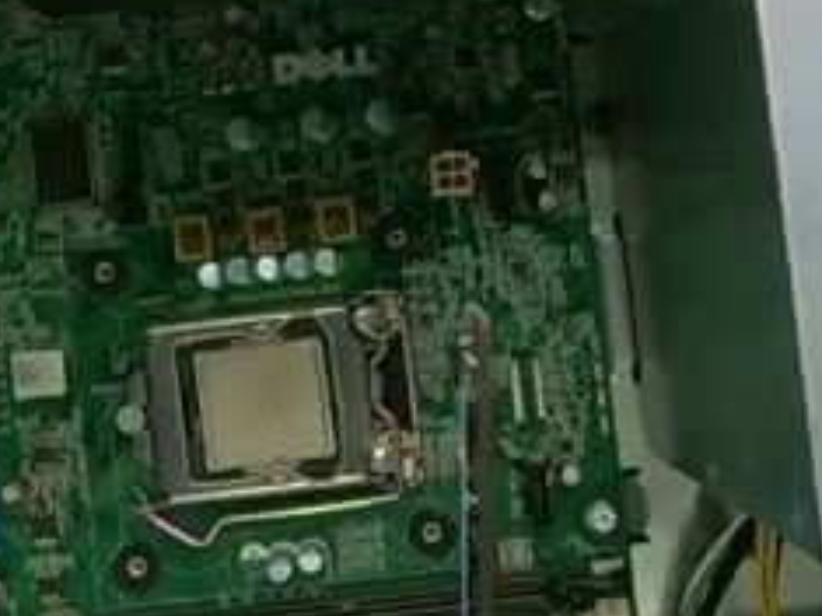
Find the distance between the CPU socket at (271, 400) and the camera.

The depth is 34.7 cm.

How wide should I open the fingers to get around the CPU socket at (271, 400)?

Close to 6.5 cm.

